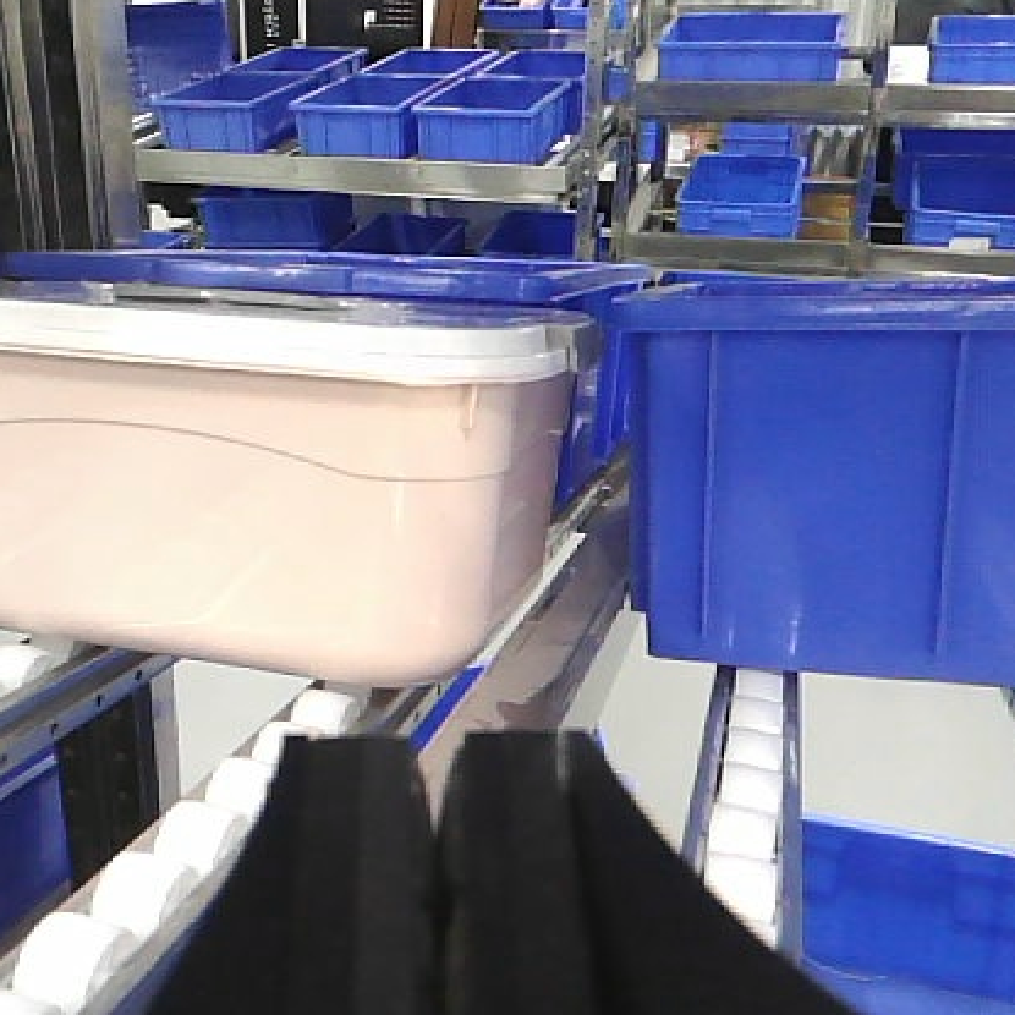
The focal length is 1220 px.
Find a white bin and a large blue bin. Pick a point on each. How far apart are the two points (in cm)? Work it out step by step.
White bin: at (218, 490), depth ≈ 48.6 cm
Large blue bin: at (903, 475), depth ≈ 51.1 cm
Offset across the image ≈ 28.1 cm
Depth offset = 51.1 − 48.6 = 2.5 cm
Total distance = √(offset across the image² + depth offset²) = √(28.1² + 2.5²) = 28.2 cm
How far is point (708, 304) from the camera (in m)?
0.512
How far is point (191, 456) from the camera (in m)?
0.485
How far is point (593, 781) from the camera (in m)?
0.108
